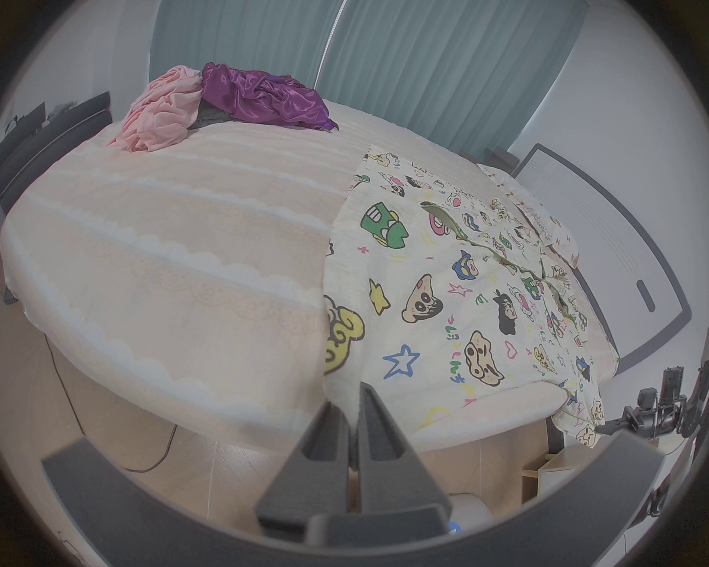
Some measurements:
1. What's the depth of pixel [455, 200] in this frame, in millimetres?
348
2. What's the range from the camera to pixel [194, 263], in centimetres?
10.8
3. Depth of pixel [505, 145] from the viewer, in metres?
1.239
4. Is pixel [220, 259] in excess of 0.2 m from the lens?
no
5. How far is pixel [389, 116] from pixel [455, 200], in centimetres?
137.2
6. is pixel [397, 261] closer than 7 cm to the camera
no
